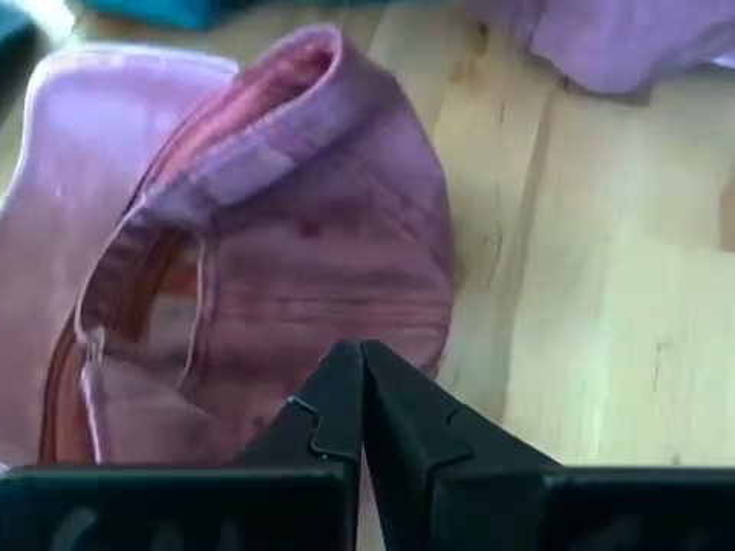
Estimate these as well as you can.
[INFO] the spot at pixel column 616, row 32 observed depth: 20.5 centimetres.
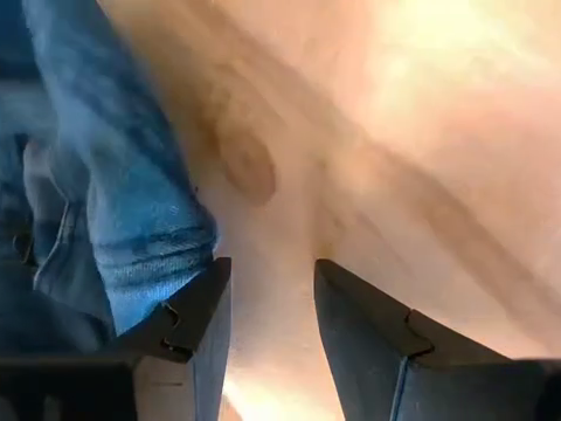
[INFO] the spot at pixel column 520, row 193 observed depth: 9.2 centimetres.
